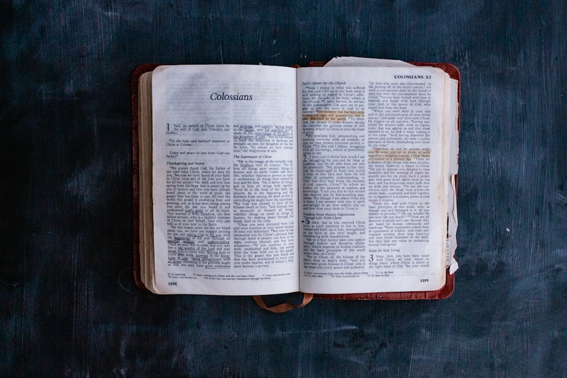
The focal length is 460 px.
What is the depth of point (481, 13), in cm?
42.6
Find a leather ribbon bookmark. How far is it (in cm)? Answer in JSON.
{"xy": [282, 305], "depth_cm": 43.0}
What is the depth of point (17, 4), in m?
0.423
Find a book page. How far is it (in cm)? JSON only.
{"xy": [225, 179], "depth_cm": 41.1}
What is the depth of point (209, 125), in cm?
40.8
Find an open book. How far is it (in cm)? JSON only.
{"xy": [296, 178], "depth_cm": 41.7}
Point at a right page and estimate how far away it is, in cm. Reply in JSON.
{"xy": [373, 178], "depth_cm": 41.9}
